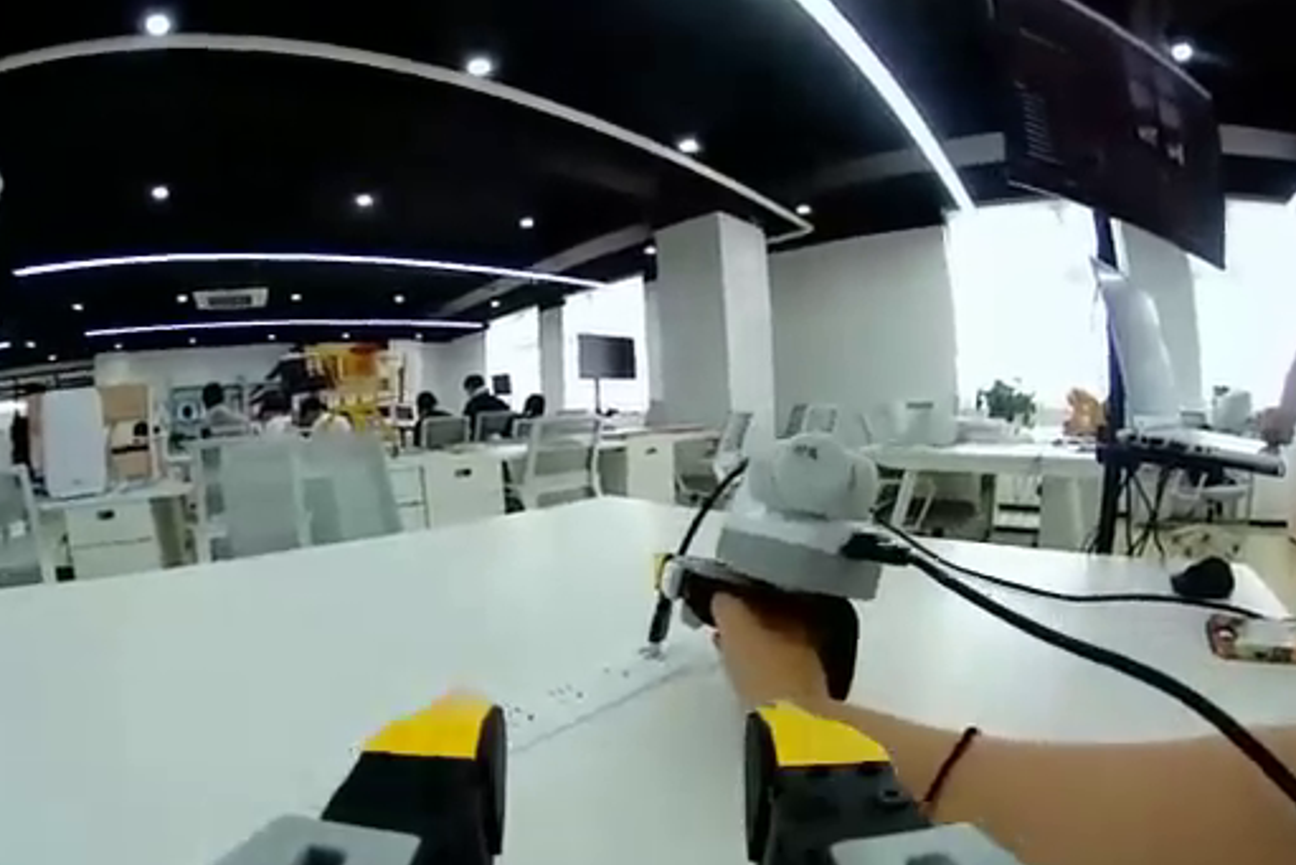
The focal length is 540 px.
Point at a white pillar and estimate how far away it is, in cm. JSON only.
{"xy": [716, 358], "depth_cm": 414.0}
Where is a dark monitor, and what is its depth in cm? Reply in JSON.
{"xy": [604, 353], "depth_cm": 421.4}
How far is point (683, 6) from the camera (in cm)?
197.7
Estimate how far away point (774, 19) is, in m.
2.011
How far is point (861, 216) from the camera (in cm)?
437.2
